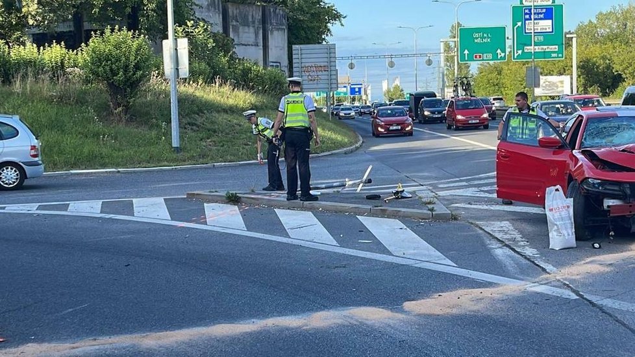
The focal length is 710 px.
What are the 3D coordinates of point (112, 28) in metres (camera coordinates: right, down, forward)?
(-10.53, -7.67, 36.34)

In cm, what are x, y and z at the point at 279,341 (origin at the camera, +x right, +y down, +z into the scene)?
(-29, 124, 537)

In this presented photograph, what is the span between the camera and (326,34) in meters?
56.9

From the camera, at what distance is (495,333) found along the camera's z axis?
5477mm

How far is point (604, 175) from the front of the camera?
821cm

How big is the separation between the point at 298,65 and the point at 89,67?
21.0m

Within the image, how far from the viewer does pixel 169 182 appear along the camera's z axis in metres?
17.0

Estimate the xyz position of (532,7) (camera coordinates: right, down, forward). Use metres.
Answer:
(12.45, -9.93, 41.16)

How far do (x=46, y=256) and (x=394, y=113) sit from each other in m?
29.0

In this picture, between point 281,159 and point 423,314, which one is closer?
point 423,314

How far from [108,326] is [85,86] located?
2128 centimetres

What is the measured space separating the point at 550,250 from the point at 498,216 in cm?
244

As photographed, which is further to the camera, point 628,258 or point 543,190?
point 543,190

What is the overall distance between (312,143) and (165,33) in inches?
540

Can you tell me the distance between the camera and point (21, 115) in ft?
75.5

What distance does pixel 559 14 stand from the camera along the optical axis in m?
42.3

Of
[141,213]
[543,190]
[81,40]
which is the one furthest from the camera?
[81,40]

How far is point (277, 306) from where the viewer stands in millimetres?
6293

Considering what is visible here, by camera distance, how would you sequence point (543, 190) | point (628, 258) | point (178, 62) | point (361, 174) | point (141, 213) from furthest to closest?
point (178, 62)
point (361, 174)
point (141, 213)
point (543, 190)
point (628, 258)

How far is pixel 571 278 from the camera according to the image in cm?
704

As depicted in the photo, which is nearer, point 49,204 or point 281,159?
point 49,204

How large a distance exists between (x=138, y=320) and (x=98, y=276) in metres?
1.74

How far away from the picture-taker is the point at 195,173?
19.3 m
